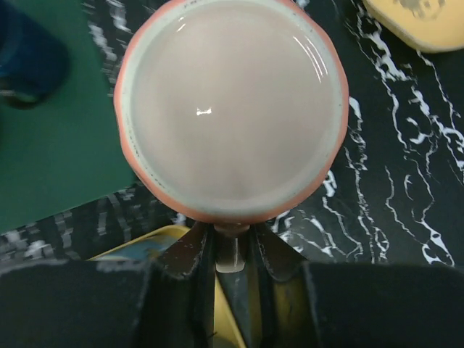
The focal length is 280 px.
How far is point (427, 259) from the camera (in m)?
0.304
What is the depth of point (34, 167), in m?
0.359
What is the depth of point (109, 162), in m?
0.348
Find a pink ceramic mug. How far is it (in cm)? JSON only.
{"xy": [230, 93], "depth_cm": 8.5}
